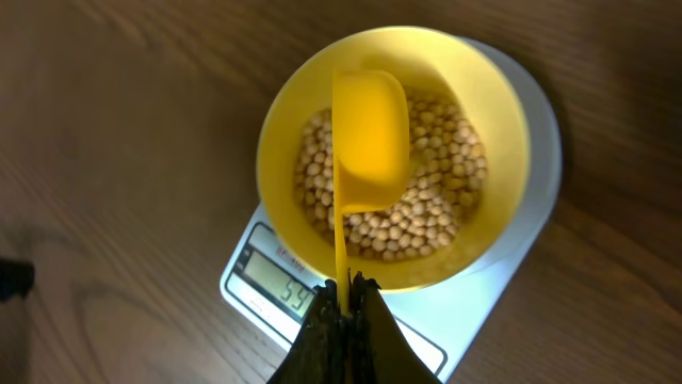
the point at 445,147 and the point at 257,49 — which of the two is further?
the point at 257,49

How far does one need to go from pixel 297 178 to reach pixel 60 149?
28.1 cm

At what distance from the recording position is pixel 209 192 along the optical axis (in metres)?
0.272

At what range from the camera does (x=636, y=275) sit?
0.612 feet

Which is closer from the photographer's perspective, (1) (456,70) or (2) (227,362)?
(1) (456,70)

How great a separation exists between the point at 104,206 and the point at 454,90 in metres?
0.299

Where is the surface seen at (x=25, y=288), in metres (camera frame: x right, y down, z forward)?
(-0.134, 0.042, 0.147)

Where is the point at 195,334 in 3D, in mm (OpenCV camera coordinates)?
(-106, 108, 257)

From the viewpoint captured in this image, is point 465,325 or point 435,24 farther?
point 435,24

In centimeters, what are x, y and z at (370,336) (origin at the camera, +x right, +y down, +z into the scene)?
(0.6, 2.8, 6.5)

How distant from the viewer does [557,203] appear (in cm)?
20.2

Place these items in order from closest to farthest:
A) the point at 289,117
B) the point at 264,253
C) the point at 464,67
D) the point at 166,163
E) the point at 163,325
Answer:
the point at 464,67
the point at 289,117
the point at 264,253
the point at 163,325
the point at 166,163

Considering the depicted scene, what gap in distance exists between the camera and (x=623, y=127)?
19.9 centimetres

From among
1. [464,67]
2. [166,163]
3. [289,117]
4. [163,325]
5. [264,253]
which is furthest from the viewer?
[166,163]

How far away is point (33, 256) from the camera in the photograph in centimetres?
31.5

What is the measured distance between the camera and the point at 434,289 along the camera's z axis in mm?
193

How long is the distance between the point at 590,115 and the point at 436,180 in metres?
0.111

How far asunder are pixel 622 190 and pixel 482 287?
9.9cm

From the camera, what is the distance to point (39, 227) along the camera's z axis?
31.9 centimetres

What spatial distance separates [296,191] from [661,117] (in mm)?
210

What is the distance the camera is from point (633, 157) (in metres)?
0.195

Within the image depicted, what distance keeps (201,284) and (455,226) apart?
19.3 cm

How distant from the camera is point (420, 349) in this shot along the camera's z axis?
192 millimetres
